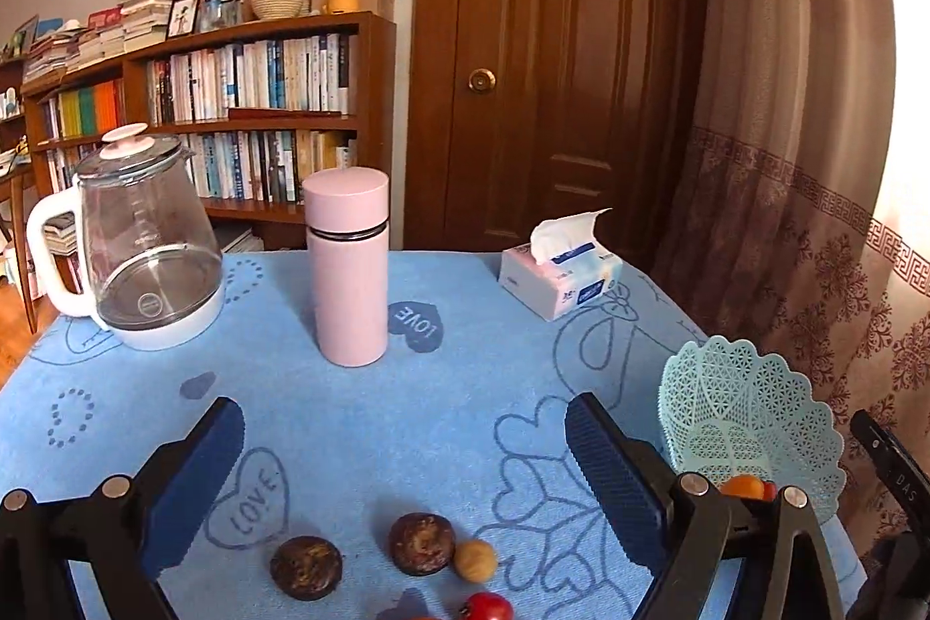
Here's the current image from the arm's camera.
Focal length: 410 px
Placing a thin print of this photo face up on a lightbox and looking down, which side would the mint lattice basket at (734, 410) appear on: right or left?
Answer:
right
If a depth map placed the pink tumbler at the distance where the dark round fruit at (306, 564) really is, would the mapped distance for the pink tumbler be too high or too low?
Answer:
too low
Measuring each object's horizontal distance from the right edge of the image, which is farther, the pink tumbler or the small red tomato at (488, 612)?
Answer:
the pink tumbler
